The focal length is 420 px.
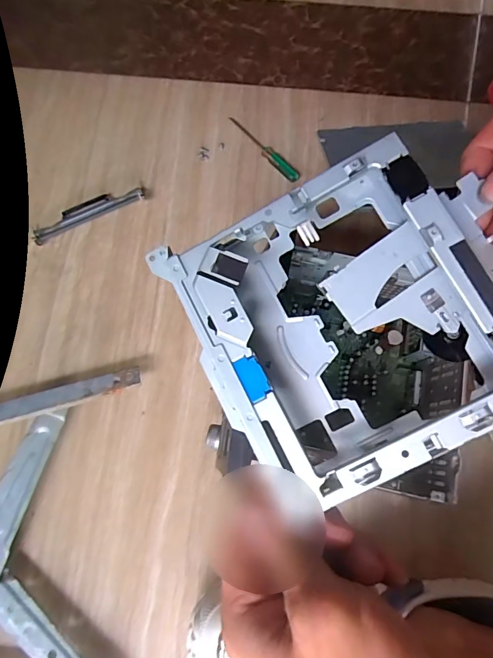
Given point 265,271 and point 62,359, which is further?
point 62,359

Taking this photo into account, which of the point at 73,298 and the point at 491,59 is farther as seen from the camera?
the point at 491,59

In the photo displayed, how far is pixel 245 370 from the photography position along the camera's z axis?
19.7 cm

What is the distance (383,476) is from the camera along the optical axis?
0.18 metres

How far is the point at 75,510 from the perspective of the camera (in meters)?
0.40

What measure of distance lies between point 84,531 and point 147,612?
9.2cm

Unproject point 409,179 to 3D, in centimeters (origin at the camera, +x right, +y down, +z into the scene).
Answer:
(7.5, -6.9, 19.5)

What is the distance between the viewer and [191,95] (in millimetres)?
540

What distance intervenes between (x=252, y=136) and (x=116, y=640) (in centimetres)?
54.7

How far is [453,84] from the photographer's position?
0.55m

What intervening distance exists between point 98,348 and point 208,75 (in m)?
0.38

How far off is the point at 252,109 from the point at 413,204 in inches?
16.17

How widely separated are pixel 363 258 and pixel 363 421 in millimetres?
81

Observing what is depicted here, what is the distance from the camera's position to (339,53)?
22.00 inches

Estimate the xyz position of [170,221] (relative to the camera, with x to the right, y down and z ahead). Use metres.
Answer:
(-0.087, -0.123, 0.487)

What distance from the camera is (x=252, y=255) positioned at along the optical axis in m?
0.23

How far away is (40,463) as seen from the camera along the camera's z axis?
0.40 metres

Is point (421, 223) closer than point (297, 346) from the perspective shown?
Yes

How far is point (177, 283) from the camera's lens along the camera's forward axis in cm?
20.7

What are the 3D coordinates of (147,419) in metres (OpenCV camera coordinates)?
(-0.100, 0.091, 0.426)

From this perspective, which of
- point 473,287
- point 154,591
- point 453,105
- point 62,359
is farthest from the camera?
point 453,105

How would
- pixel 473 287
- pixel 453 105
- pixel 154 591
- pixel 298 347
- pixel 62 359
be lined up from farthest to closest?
pixel 453 105 → pixel 62 359 → pixel 154 591 → pixel 298 347 → pixel 473 287

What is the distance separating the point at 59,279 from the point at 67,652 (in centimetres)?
34.7
